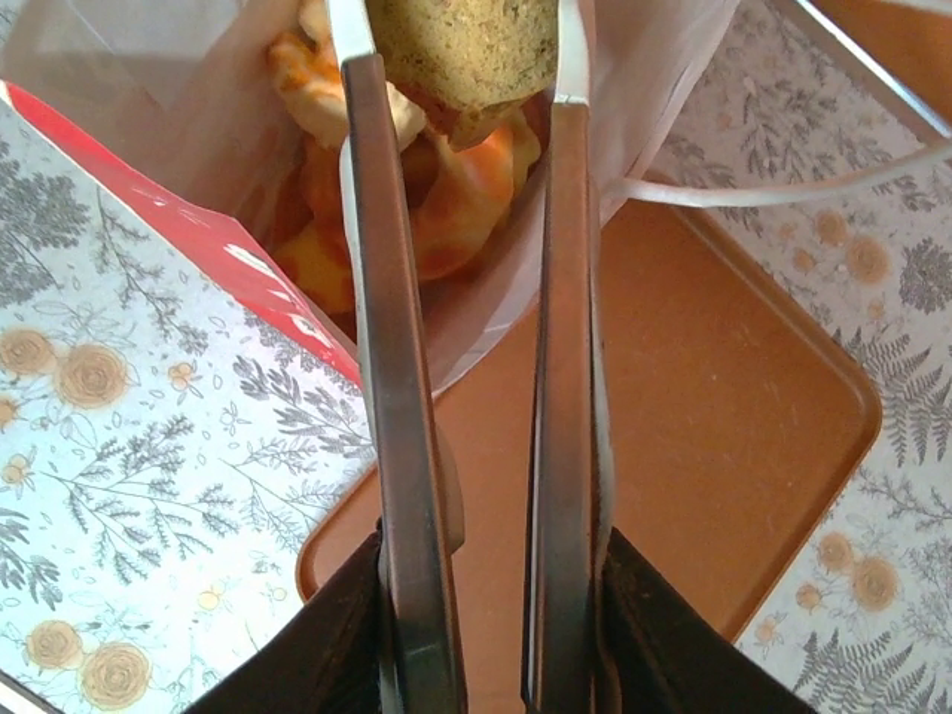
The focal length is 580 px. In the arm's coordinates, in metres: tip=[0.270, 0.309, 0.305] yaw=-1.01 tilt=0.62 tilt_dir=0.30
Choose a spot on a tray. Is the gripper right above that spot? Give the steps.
Tray: pixel (745, 417)
Going straight down, the gripper lands at: (407, 468)
Gap right in the picture: about 0.247 m
Gap up in the picture: about 0.031 m
Picture right, in the arm's axes = (cos(yaw), sin(yaw)) = (cos(-1.01), sin(-1.01)) = (0.532, -0.847)
Picture up, in the arm's axes = (-sin(yaw), cos(yaw)) = (0.847, 0.532)
Move = gap right * picture right + gap up * picture up = 0.247 * (0.532, -0.847) + 0.031 * (0.847, 0.532) = (0.158, -0.193) m
Goal = tip + move = (0.270, 0.309) + (0.158, -0.193) = (0.428, 0.116) m
Length of the move = sqrt(0.158^2 + (-0.193)^2) = 0.249 m
Lined up (within 0.02 m)? 0.249 >= 0.02, so no
